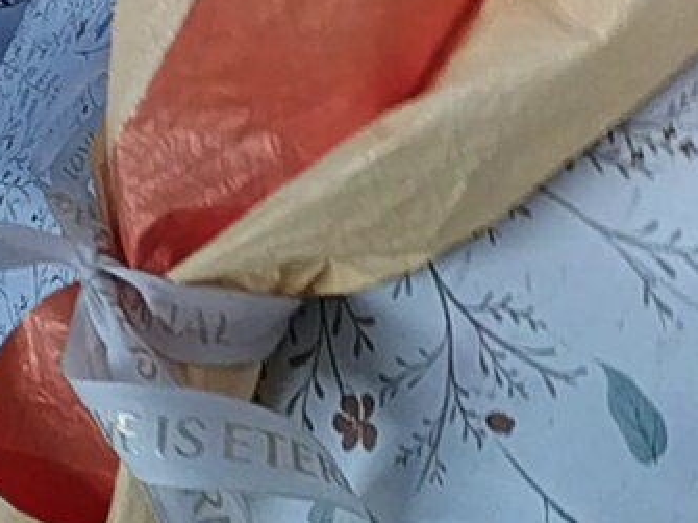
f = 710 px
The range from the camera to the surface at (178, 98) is 16.1 centimeters.
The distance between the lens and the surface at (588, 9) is 12.0 centimeters.
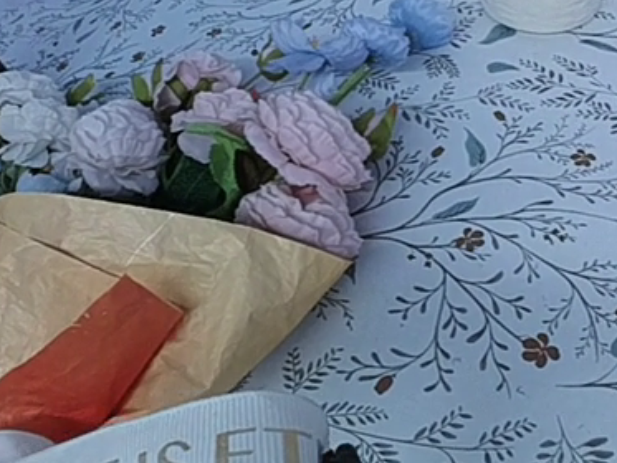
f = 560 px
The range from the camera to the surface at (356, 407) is 27.2 centimeters.
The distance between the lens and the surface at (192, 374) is 24.9 centimeters.
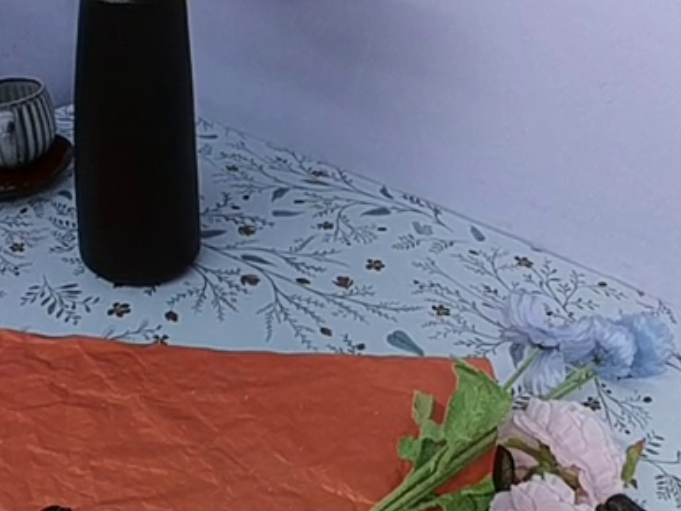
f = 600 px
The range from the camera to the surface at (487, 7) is 50.3 centimeters.
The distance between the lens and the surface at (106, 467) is 29.8 centimeters.
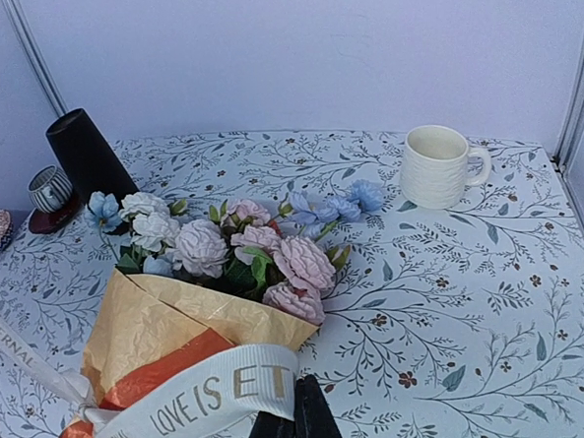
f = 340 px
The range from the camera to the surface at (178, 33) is 55.6 centimeters.
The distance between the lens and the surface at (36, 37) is 60.2 centimeters.
